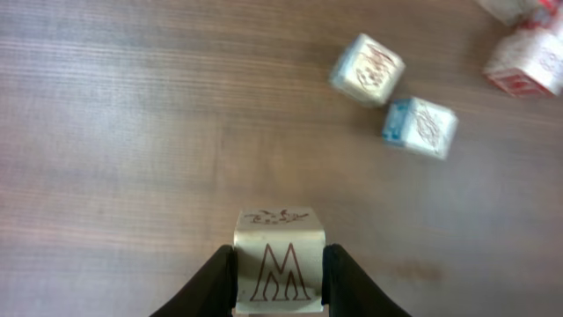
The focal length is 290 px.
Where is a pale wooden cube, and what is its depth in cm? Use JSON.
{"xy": [278, 232], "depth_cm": 9.3}
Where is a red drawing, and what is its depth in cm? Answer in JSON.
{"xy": [300, 296], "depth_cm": 9.3}
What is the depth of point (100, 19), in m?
0.188
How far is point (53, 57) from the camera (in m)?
0.187
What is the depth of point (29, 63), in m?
0.186
